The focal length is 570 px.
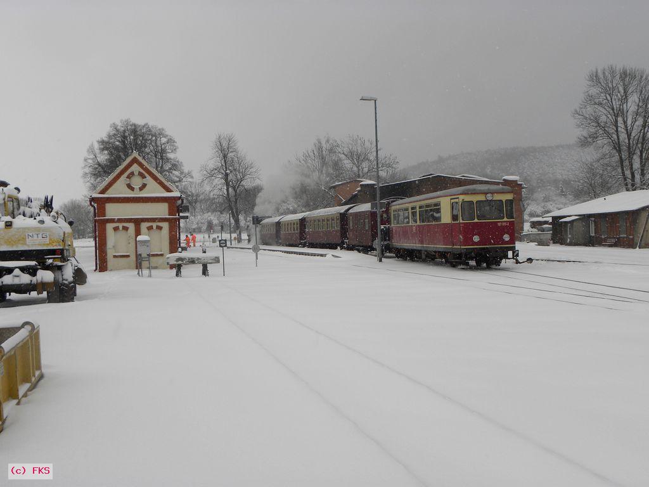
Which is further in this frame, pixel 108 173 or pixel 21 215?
pixel 108 173

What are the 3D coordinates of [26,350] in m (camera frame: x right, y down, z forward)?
(-2.85, 1.02, 5.41)

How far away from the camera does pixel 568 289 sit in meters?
13.7

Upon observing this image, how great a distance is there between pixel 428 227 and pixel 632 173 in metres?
31.5

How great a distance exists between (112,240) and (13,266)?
1445 centimetres

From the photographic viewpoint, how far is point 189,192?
5922cm

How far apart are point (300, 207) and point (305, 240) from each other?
108 feet

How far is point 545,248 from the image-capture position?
35719 millimetres

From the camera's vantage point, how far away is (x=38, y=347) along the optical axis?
600 centimetres

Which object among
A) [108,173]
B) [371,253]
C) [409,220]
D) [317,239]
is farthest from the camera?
[108,173]

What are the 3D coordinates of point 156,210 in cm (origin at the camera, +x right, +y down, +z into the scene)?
(-806, -159, 2711)

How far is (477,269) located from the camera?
2061 centimetres

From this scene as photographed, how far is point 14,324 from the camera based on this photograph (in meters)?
6.12

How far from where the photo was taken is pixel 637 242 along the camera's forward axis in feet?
106

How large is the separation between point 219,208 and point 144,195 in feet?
149

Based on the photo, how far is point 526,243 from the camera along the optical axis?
4594 centimetres

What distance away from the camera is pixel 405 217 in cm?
2614

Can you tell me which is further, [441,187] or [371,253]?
[441,187]

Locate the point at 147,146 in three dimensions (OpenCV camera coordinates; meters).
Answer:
(-16.73, -9.22, 53.66)

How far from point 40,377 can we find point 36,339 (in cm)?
41

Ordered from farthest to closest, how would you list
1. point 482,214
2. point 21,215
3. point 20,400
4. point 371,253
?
point 371,253, point 482,214, point 21,215, point 20,400

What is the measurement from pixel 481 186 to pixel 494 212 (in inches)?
48.3

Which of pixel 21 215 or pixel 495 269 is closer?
pixel 21 215
